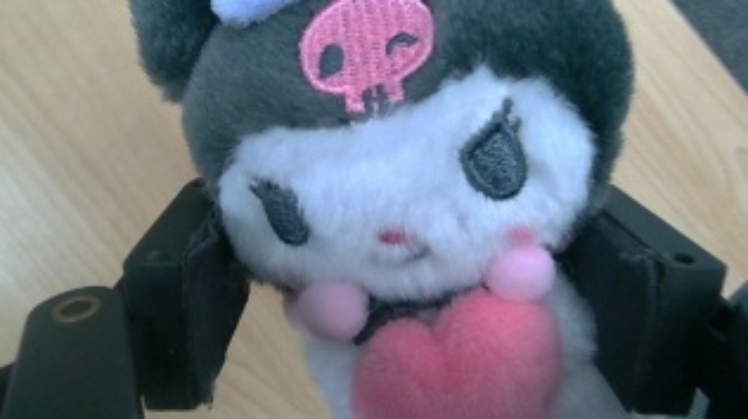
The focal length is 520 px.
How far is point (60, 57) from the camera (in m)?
0.320
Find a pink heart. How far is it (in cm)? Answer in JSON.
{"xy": [455, 377], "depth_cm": 7.0}
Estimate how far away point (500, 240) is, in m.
0.074
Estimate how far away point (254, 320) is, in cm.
31.9
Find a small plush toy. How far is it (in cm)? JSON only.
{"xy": [382, 43], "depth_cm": 6.7}
